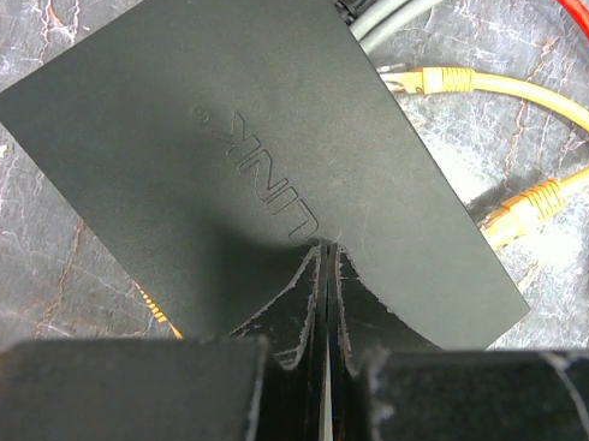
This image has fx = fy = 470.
(1) Estimate the true distance between the point at (x=497, y=97) and the point at (x=18, y=182). Answer in a sentence.
Solution: A straight line from the point at (x=497, y=97) to the point at (x=18, y=182) would be 18.9 centimeters long.
(2) Tell me the distance between the camera and the point at (x=375, y=83). Answer in a sentence.
Solution: The camera sees the point at (x=375, y=83) at a depth of 14.7 centimeters.
(3) Is the point at (x=18, y=182) less than 11 centimeters out from the lens? Answer yes or no.
Solution: no
(4) Is it the point at (x=298, y=93) or the point at (x=480, y=168) that's closer to the camera? Answer in a sentence.
Solution: Comparing how far the point at (x=298, y=93) and the point at (x=480, y=168) are from the camera, the nearer is the point at (x=298, y=93).
(5) Estimate the camera's range to the point at (x=497, y=97). Answer in a sentence.
Solution: Judging by eye, the point at (x=497, y=97) is 18.2 centimeters from the camera.
(6) Find the distance between the point at (x=482, y=77) and the camera. Answer in a sentence.
Solution: The point at (x=482, y=77) appears at a camera distance of 17.3 centimeters.
(7) Guess how far the point at (x=314, y=250) is from the lens. Answer in a sentence.
Solution: The distance from the camera to the point at (x=314, y=250) comes out to 14.5 centimeters.
